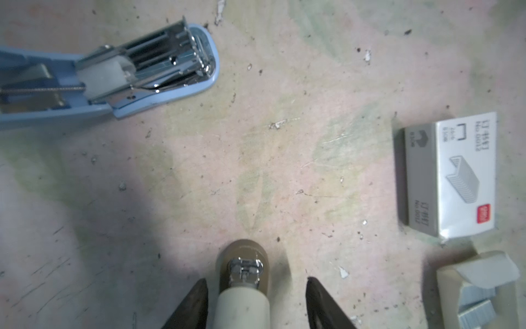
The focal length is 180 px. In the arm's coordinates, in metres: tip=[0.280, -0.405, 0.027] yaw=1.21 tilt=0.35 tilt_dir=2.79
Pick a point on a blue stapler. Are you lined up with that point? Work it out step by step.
Blue stapler: pixel (132, 77)
Spot straight below the gripper: (254, 267)
Error right in the image ≈ -0.054 m
Error up in the image ≈ 0.095 m
Image right, in the arm's axes = (cos(yaw), sin(yaw)) = (cos(1.21), sin(1.21)) = (0.353, 0.936)
Image up, in the arm's axes = (-sin(yaw), cos(yaw)) = (-0.936, 0.353)
Move = error right · image right + error up · image up = -0.054 · (0.353, 0.936) + 0.095 · (-0.936, 0.353) = (-0.108, -0.017) m
Target = tip + move = (0.280, -0.405) + (-0.108, -0.017) = (0.172, -0.422) m
Distance to move = √((-0.108)² + (-0.017)²) = 0.109 m
Lined up (within 0.02 m)? 0.109 ≥ 0.02, so no
